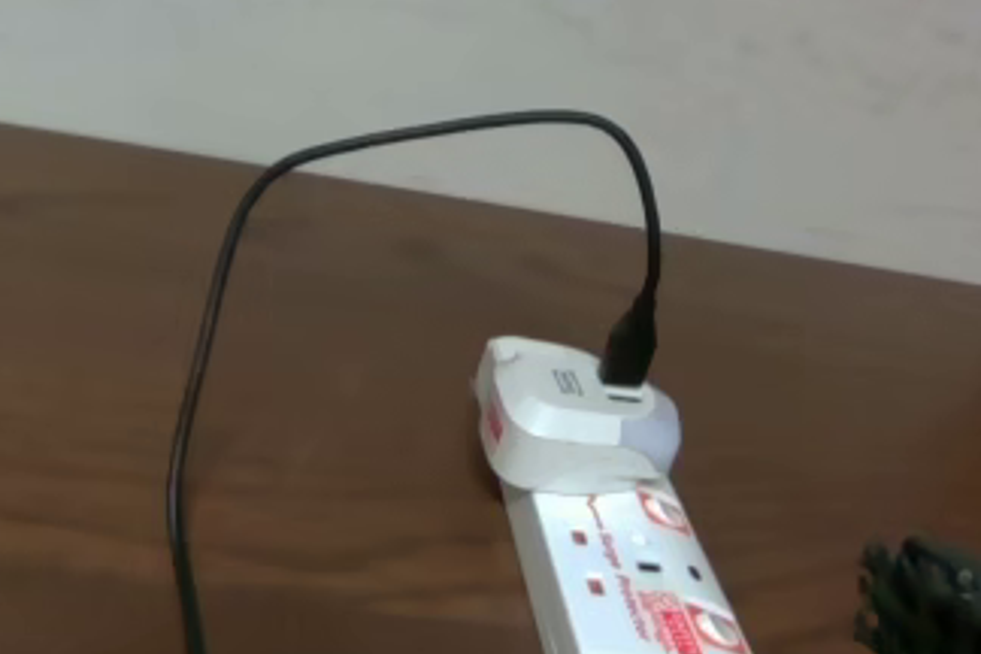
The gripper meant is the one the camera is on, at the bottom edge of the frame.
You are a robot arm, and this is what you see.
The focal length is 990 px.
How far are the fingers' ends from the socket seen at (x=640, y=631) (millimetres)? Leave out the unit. 241
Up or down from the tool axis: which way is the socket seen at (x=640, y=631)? down
